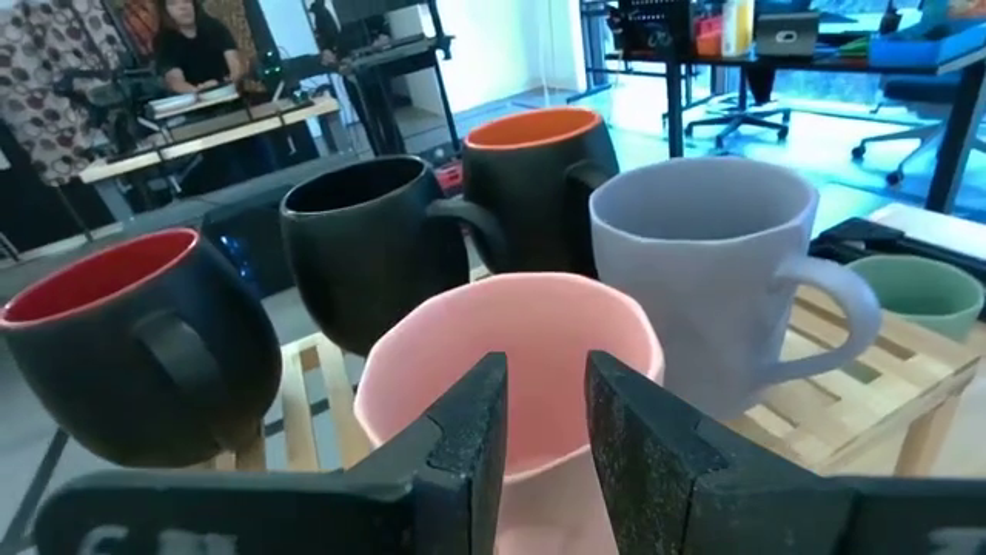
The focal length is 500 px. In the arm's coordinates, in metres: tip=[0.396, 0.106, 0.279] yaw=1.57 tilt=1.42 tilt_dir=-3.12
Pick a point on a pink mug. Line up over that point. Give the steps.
Pink mug: at (509, 333)
Spot straight below the gripper: below the picture
Gap right in the picture ≈ -0.010 m
Gap up in the picture ≈ 0.052 m
Picture right, in the arm's axes = (cos(yaw), sin(yaw)) = (cos(1.57), sin(1.57)) = (0.001, 1.000)
Picture up, in the arm's axes = (-sin(yaw), cos(yaw)) = (-1.000, 0.001)
Move = gap right × picture right + gap up × picture up = -0.010 × (0.001, 1.000) + 0.052 × (-1.000, 0.001) = (-0.052, -0.010) m
New position = tip + move = (0.396, 0.106) + (-0.052, -0.010) = (0.344, 0.096) m
Distance to move = √((-0.052)² + (-0.010)²) = 0.053 m
Already lined up (within 0.02 m)? 0.053 ≥ 0.02, so no
